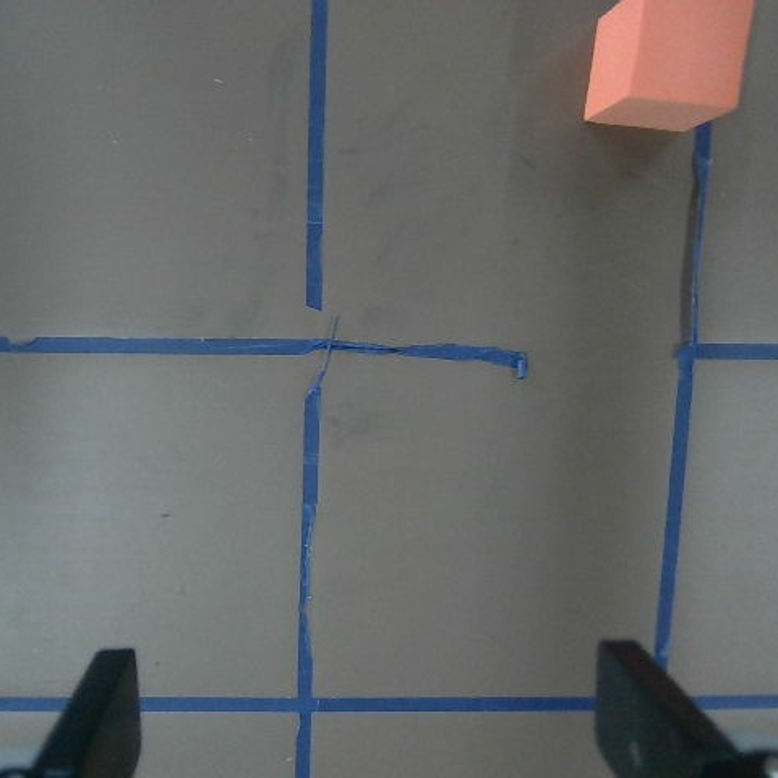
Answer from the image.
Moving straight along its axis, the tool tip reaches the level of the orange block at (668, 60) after 25.8 cm.
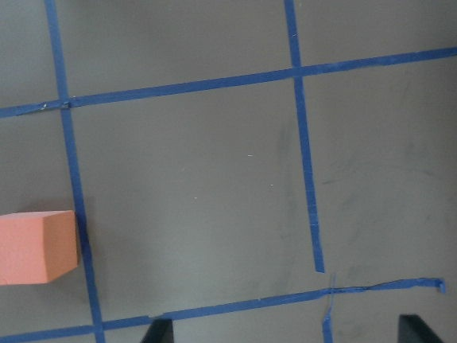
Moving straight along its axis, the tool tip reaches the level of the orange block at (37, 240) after 16.6 cm.
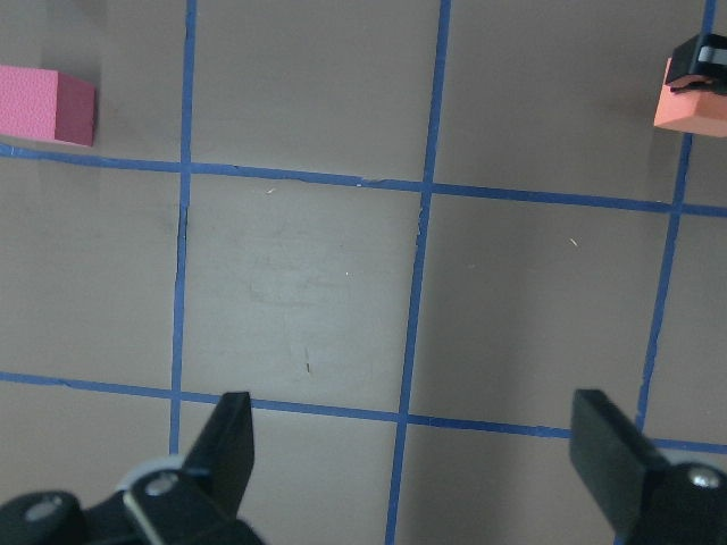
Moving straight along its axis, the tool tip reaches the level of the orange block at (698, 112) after 28.1 cm.
